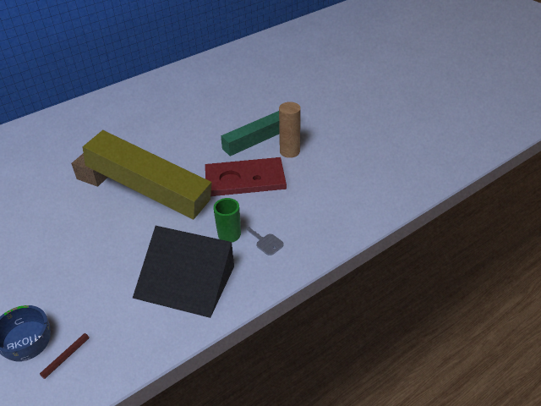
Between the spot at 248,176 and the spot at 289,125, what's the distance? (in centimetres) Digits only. 9
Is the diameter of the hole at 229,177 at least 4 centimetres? no
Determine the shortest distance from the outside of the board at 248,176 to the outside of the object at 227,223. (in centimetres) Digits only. 6
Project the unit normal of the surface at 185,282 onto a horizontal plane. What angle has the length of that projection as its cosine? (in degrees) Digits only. 60
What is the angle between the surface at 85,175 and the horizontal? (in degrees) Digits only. 90
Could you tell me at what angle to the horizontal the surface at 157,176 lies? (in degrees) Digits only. 10
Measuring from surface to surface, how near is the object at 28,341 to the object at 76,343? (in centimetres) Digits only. 2
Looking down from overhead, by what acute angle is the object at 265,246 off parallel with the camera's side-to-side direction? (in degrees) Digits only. 46
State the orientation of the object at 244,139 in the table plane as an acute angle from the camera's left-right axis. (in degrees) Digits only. 36
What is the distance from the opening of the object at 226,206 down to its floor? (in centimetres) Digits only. 5
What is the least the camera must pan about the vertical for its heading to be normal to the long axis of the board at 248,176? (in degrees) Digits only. 7
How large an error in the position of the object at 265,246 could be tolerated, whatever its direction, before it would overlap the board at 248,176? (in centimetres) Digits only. 7
